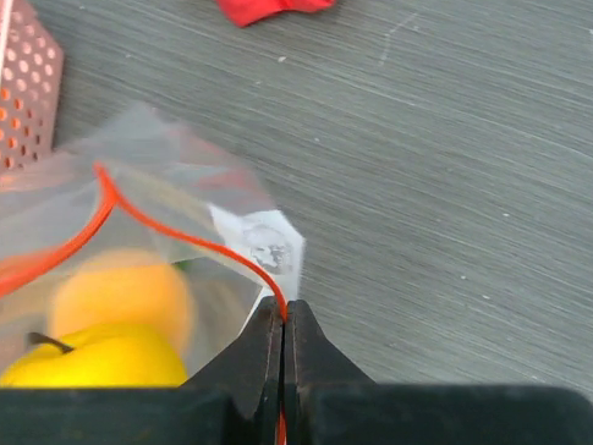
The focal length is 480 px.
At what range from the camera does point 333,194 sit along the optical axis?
37.5 cm

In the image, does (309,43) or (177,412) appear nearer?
(177,412)

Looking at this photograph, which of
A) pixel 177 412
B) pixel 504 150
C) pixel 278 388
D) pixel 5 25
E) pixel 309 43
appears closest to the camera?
pixel 177 412

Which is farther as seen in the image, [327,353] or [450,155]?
[450,155]

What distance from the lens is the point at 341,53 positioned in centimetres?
40.0

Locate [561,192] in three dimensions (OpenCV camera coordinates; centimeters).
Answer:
(20.0, -2.2, 36.3)

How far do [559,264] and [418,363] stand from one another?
127 millimetres

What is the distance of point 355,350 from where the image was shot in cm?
34.9

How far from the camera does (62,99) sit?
0.409 metres

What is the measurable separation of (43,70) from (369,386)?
0.424 meters

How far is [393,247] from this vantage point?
0.363 meters

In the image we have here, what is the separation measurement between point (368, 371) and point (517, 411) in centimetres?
32.8

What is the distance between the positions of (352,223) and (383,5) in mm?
185

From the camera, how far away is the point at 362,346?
0.349 m

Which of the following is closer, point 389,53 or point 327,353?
point 327,353

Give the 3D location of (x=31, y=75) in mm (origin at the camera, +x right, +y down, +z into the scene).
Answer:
(-200, -111, 363)

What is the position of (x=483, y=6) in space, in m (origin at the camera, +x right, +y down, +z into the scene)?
(0.152, -0.175, 0.400)

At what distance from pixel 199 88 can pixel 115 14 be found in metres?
0.106

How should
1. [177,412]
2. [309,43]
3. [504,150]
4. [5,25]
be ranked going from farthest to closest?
[309,43] → [504,150] → [5,25] → [177,412]

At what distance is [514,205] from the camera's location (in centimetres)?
36.3

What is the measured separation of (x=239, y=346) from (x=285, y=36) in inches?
13.96

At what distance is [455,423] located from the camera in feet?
0.106

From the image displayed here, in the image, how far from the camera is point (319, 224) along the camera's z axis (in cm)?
37.1
